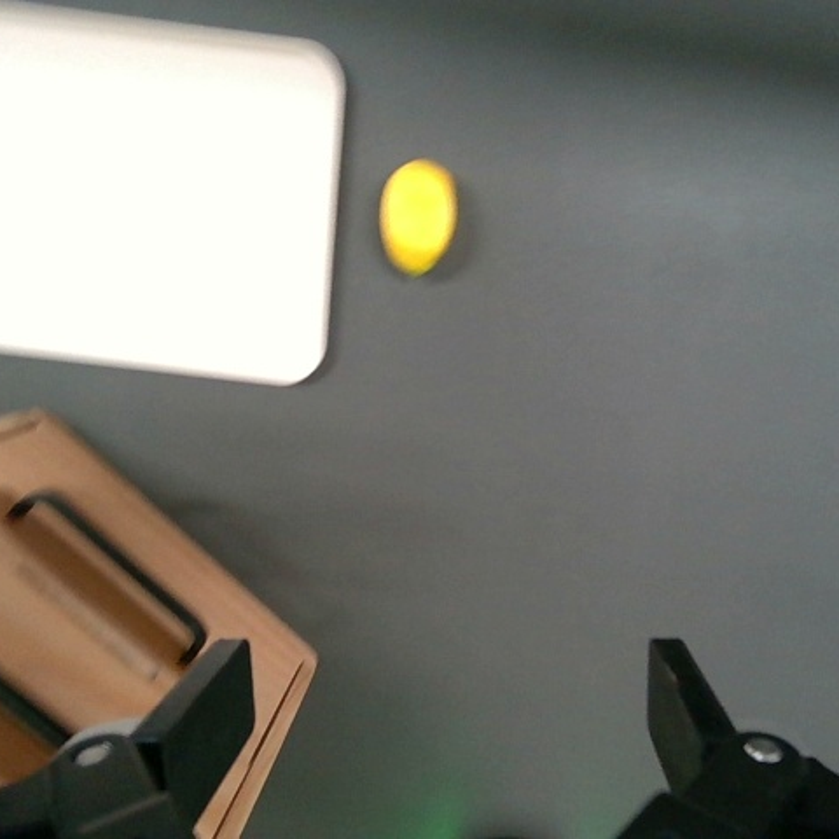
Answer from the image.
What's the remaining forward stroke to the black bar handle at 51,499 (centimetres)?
It's 32.1 cm.
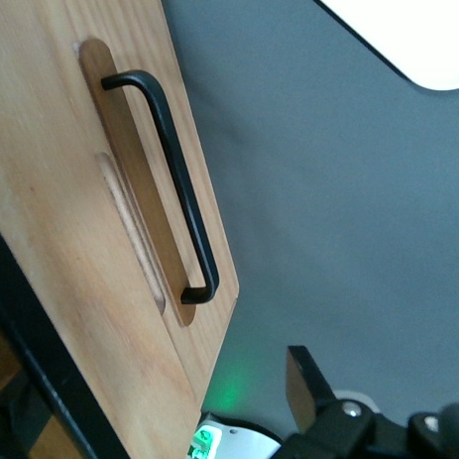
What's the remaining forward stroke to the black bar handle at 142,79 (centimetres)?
It's 7.4 cm.
